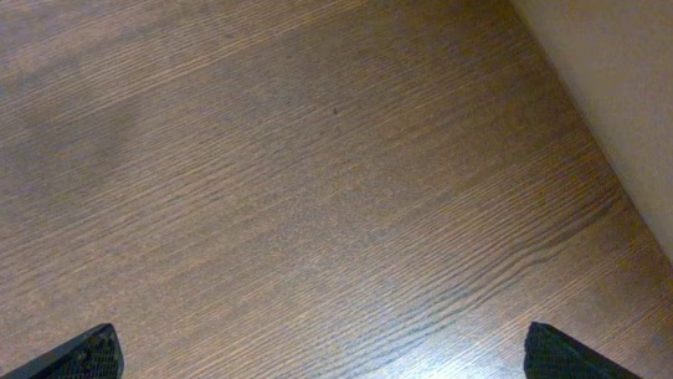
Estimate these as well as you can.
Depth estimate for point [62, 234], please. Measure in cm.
The depth is 28 cm.

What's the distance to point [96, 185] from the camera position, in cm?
It's 29 cm away.

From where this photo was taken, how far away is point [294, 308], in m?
I'd estimate 0.30 m.

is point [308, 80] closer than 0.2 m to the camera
Nope.

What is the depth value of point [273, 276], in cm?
About 30 cm from the camera.

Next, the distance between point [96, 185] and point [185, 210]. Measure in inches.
approx 3 in

